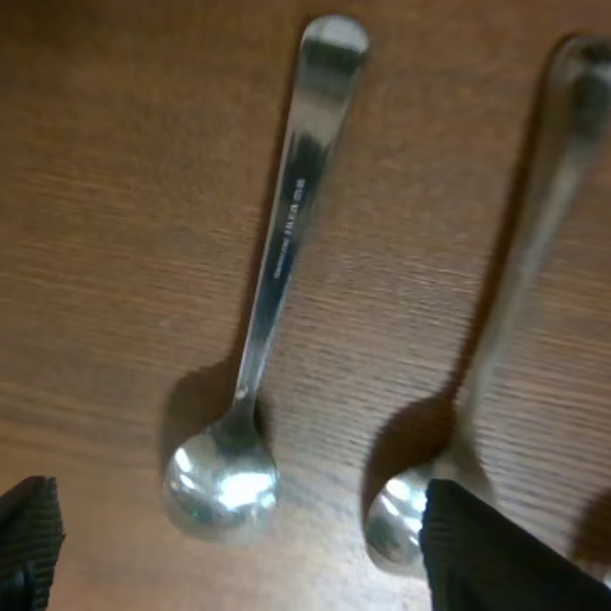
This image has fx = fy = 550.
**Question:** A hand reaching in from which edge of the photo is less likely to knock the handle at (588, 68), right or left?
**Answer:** left

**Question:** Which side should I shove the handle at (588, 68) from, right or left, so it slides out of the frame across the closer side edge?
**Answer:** left

